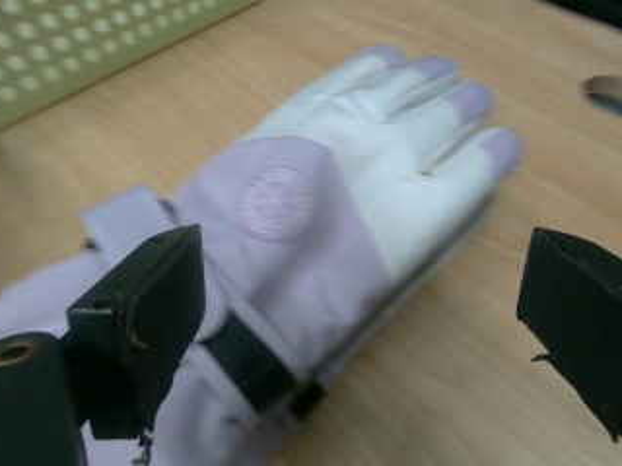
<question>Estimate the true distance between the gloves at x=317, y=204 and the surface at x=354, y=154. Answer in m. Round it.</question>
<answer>0.03</answer>
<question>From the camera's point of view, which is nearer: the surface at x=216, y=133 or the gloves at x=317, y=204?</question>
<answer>gloves at x=317, y=204</answer>
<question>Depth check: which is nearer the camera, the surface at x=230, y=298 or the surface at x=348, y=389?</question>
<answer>surface at x=230, y=298</answer>
